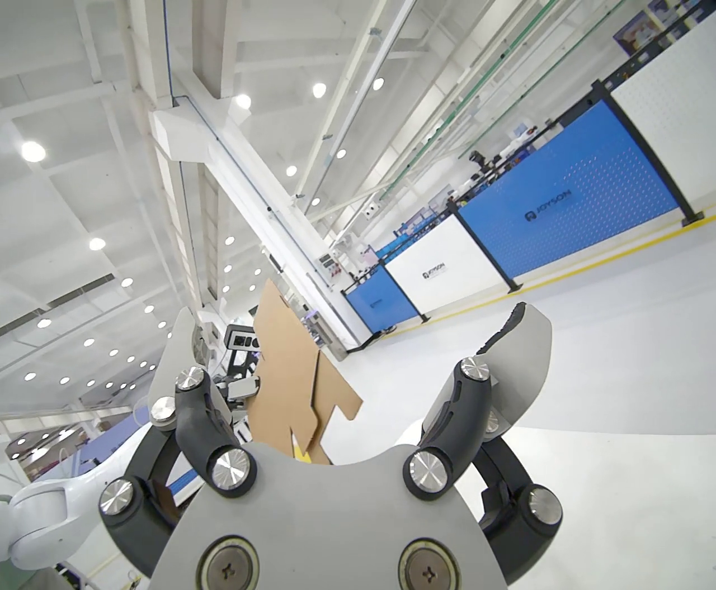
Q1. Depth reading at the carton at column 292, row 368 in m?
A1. about 0.27m

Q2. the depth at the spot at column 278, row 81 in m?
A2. about 3.40m

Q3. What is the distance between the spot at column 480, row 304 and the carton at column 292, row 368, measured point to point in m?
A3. about 3.21m

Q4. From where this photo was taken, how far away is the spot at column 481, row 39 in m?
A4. about 3.64m

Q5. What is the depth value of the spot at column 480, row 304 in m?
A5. about 3.00m

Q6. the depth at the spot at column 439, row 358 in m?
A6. about 2.56m

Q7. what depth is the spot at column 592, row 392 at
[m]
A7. about 1.15m

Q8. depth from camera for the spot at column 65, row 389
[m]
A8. about 5.36m

